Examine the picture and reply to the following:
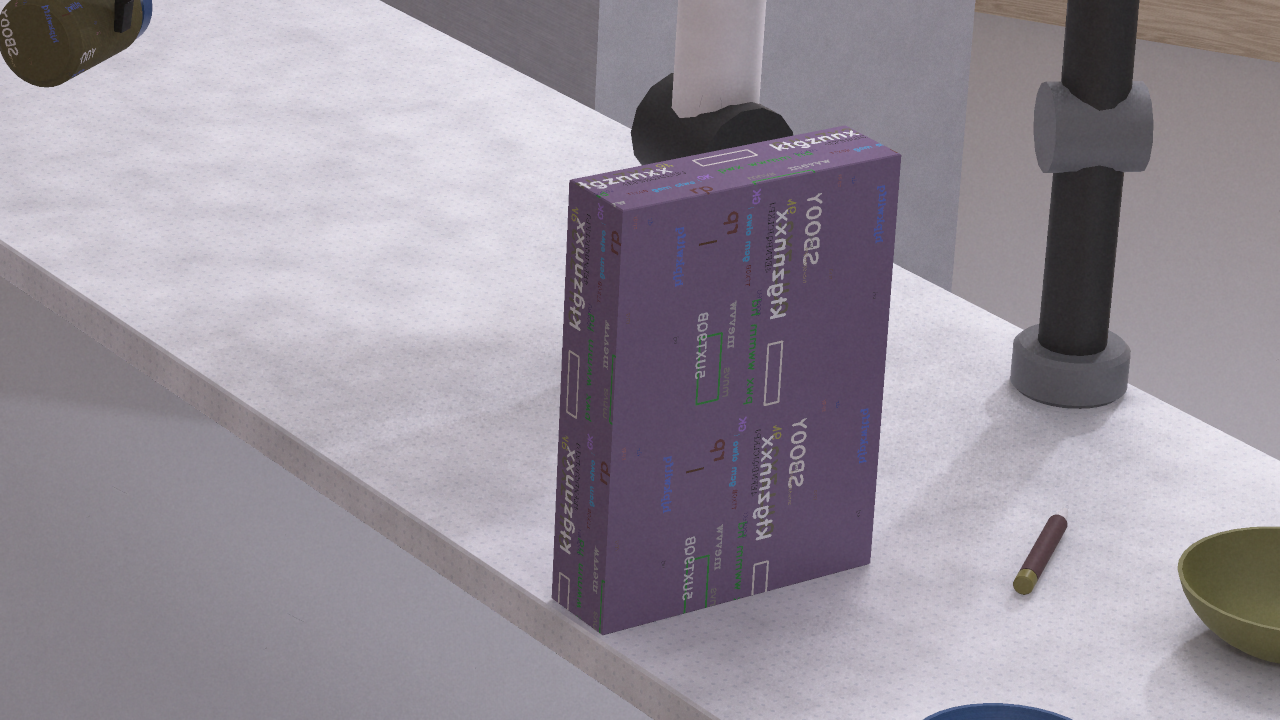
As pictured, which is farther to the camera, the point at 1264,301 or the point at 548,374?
the point at 1264,301

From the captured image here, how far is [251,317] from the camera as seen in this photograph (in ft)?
9.98

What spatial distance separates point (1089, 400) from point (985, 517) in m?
0.20

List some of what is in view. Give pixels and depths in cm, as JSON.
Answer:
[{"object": "box", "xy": [722, 374], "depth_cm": 258.3}]

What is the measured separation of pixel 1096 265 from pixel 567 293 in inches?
20.57

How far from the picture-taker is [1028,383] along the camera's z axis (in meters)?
2.96

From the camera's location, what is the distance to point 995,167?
5205mm

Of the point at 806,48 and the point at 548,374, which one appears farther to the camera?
the point at 806,48

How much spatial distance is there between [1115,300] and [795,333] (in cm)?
226.3

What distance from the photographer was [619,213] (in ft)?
8.19

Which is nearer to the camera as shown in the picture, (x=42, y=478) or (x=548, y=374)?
(x=548, y=374)

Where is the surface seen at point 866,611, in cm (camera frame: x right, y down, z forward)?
(14.4, 16.0, 265.3)

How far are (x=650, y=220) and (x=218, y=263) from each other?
0.71 meters

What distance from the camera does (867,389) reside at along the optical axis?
265.8cm

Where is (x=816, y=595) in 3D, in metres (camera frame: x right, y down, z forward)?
(0.113, 0.151, 2.671)

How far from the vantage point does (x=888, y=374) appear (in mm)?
3002

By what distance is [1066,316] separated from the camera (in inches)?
116.13

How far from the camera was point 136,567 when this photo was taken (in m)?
4.08
